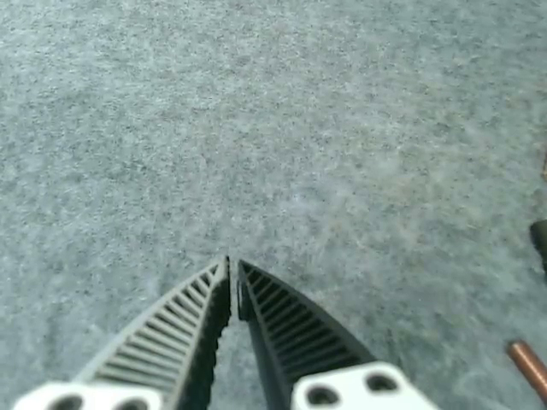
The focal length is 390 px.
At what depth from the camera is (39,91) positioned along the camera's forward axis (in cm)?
21.8

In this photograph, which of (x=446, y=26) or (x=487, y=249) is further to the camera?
(x=446, y=26)

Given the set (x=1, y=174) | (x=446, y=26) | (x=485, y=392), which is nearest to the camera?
(x=485, y=392)

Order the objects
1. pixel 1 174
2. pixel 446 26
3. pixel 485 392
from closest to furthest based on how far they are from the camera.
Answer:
pixel 485 392
pixel 1 174
pixel 446 26

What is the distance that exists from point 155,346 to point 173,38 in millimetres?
206

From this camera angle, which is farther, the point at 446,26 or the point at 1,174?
the point at 446,26

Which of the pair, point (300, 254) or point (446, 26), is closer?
point (300, 254)

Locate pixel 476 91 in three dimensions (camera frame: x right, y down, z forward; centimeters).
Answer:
(11.7, -6.6, 22.2)

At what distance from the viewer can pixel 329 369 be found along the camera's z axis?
8.0cm

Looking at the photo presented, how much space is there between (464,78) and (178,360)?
224 millimetres

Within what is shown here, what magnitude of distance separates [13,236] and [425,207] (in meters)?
0.198

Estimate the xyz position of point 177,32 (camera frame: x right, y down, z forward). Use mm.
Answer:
(-59, -107, 238)

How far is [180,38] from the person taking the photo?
23.6cm

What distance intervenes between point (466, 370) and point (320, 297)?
0.218ft

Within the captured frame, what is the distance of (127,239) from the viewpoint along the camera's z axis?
0.596 feet

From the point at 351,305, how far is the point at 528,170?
12.1 centimetres

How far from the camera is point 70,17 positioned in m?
0.243

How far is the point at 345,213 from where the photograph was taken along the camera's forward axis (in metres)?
0.190

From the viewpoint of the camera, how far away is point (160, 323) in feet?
0.300

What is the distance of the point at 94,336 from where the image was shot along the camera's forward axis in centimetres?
16.3

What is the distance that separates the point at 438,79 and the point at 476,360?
154mm

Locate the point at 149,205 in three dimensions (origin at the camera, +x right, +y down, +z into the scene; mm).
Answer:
(-60, -1, 189)

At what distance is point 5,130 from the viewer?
0.677 ft
